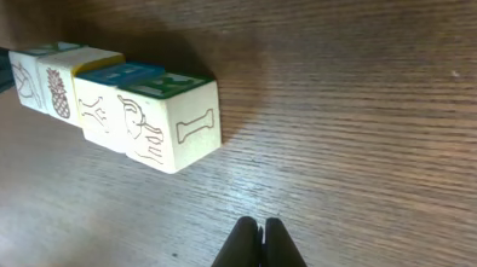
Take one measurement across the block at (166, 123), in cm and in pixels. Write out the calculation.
Real size ~ 3.8 cm
Edge pixels: (125, 130), (219, 115)
Size in the image = sqrt((219 - 125)**2 + (130 - 115)**2) = 95 px
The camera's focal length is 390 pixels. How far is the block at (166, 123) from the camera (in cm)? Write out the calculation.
Depth = focal length * real size / size in the image = 390 * 3.8 / 95 = 15.6 cm
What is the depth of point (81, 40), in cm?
21.7
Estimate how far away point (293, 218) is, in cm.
16.0
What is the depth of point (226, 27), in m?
0.15
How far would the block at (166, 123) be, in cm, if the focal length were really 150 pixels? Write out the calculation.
Depth = focal length * real size / size in the image = 150 * 3.8 / 95 = 6.0 cm
